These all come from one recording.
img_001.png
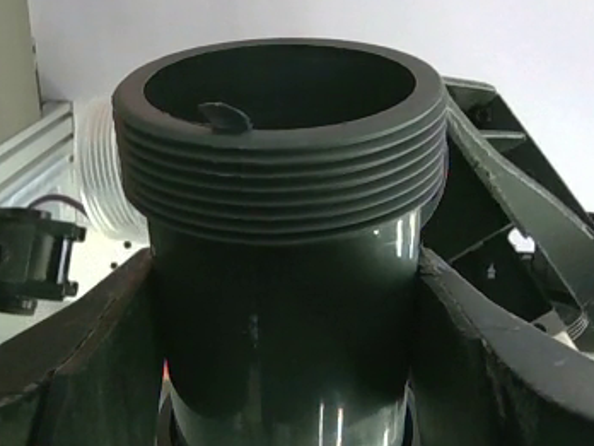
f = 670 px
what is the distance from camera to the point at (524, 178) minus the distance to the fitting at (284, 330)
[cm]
11.6 centimeters.
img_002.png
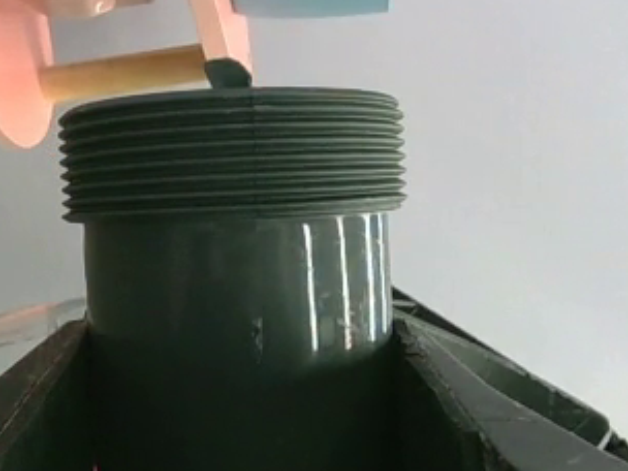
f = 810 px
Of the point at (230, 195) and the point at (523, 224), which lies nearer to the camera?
The point at (230, 195).
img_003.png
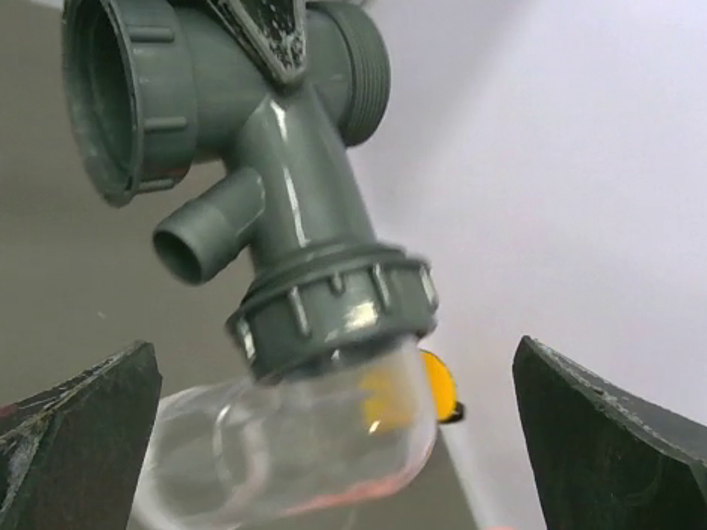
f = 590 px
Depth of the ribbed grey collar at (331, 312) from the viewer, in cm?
16.5 centimeters.
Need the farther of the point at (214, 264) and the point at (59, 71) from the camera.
The point at (59, 71).
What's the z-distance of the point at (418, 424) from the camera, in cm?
17.5 centimeters.
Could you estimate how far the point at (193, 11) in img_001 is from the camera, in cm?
75.0 centimeters.
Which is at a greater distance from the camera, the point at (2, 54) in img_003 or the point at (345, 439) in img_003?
The point at (2, 54) in img_003.
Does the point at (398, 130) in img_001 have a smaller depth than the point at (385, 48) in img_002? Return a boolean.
True
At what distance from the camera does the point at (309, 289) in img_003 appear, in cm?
16.8 centimeters.
